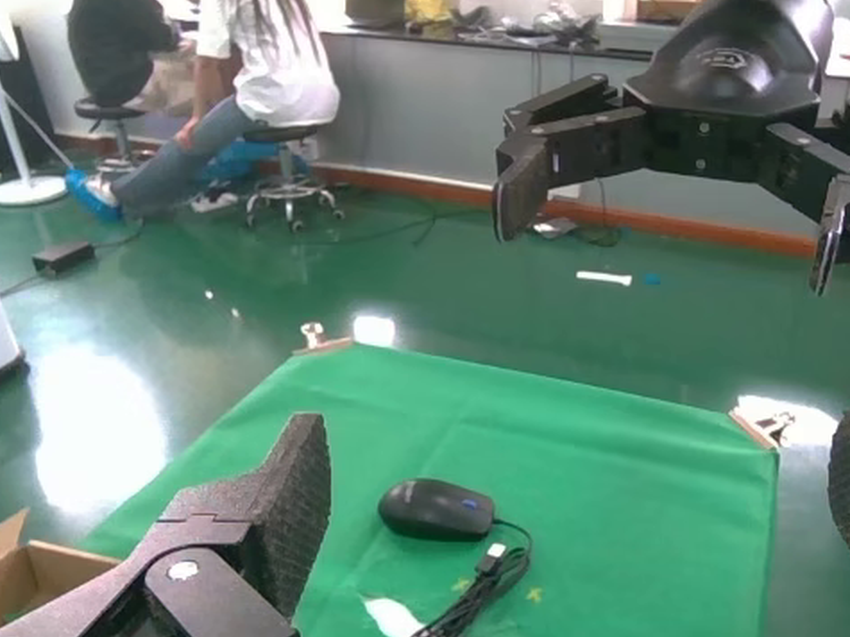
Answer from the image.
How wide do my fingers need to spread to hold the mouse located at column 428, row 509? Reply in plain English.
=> roughly 56 millimeters
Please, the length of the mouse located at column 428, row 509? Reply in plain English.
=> It's 103 millimeters long.
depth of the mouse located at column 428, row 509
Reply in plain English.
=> Around 703 millimeters.
